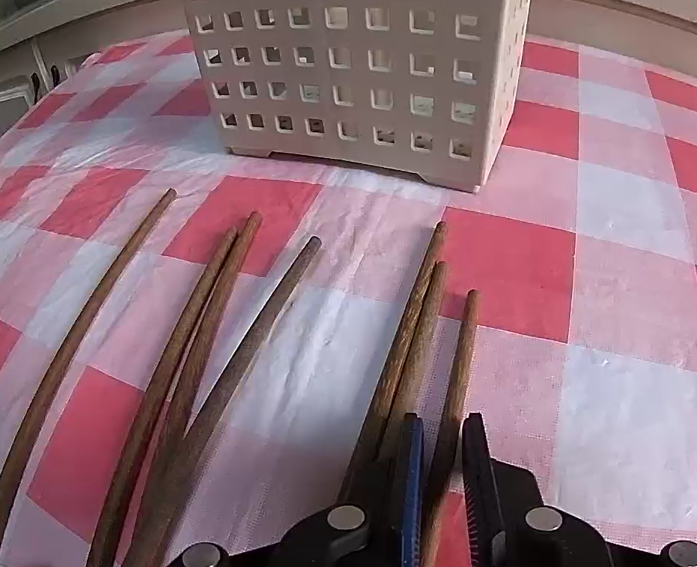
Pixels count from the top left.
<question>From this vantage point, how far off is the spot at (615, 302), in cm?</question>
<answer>14.9 cm</answer>
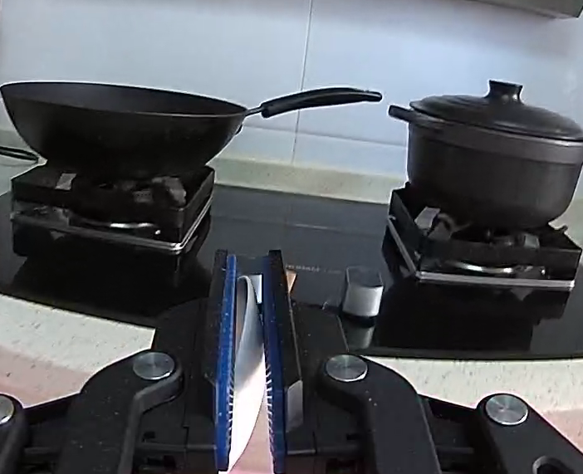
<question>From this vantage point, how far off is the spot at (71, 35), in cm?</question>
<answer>81.1 cm</answer>
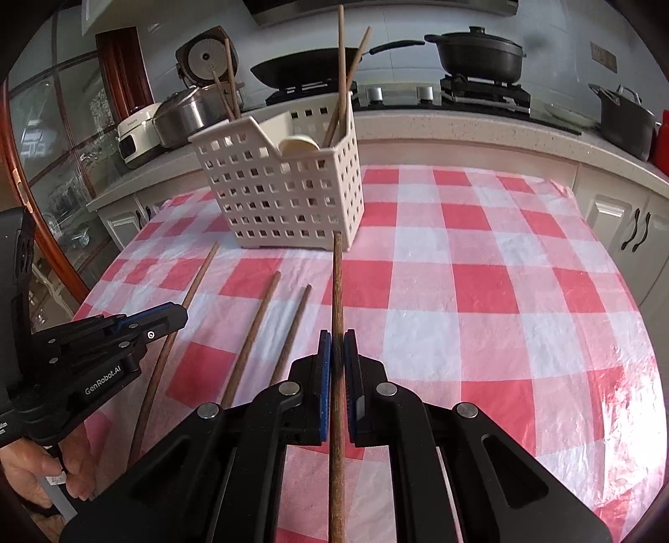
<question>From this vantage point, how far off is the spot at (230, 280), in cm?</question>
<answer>25.9 cm</answer>
